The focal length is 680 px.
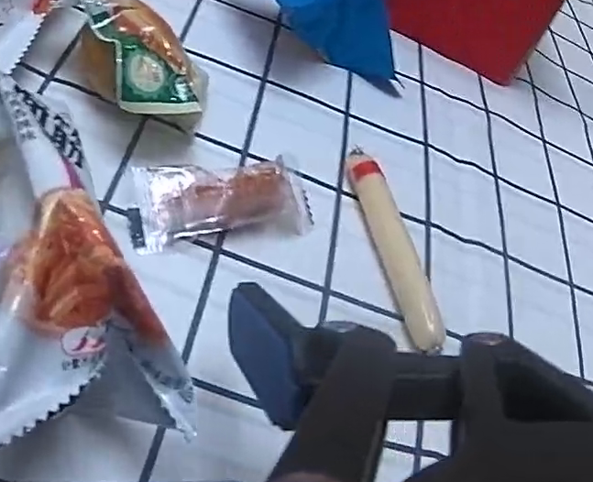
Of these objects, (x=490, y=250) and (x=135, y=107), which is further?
(x=490, y=250)

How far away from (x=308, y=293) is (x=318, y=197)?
4.2cm

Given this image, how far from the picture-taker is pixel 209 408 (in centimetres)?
17.6

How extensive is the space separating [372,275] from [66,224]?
132mm

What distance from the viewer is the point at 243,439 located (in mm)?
175

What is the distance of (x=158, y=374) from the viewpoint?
0.415 feet

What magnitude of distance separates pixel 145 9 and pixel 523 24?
0.658 feet

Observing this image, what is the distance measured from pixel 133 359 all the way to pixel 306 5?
16.4cm

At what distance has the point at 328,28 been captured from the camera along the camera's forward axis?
271 mm

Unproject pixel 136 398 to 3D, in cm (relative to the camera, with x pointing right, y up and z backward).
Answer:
(-3.0, -3.1, -12.9)

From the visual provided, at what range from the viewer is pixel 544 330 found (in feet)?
0.813

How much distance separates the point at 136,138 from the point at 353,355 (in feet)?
0.488

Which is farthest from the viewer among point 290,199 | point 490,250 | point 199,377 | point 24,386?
point 490,250

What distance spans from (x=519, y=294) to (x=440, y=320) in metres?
0.055

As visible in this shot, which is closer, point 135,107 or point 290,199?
point 135,107

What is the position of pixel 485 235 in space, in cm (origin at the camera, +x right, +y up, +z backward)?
(7.6, 0.0, -26.7)

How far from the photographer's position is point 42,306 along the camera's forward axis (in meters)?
0.112

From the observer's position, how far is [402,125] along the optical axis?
28.9 centimetres

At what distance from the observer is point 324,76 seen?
0.289 metres

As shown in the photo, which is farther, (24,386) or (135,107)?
(135,107)

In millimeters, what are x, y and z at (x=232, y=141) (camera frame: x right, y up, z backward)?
(-23, 35, -241)

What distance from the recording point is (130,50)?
0.197 m

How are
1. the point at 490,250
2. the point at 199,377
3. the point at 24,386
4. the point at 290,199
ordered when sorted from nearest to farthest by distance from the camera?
the point at 24,386, the point at 199,377, the point at 290,199, the point at 490,250
